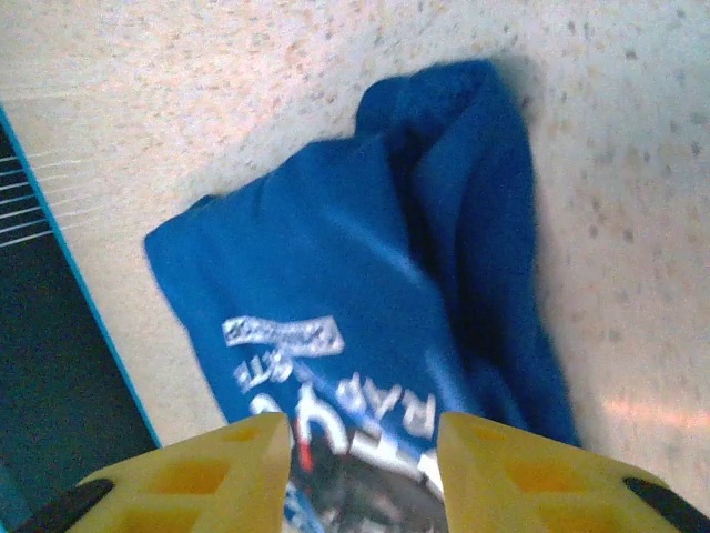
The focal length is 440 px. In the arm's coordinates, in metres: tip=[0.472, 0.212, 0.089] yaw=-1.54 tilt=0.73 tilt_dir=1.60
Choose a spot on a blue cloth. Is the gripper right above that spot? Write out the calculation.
Blue cloth: at (356, 285)
Spot straight below the gripper: (491, 320)
Gap right in the image ~ -0.035 m
Gap up in the image ~ 0.009 m
Image right, in the arm's axes = (cos(yaw), sin(yaw)) = (cos(-1.54), sin(-1.54)) = (0.031, -1.000)
Image up, in the arm's axes = (-sin(yaw), cos(yaw)) = (1.000, 0.031)
Move = gap right * image right + gap up * image up = -0.035 * (0.031, -1.000) + 0.009 * (1.000, 0.031) = (0.008, 0.035) m
Target = tip + move = (0.472, 0.212) + (0.008, 0.035) = (0.480, 0.247) m
Distance to move = sqrt(0.008**2 + 0.035**2) = 0.036 m
Lined up (within 0.02 m)? 0.036 >= 0.02, so no
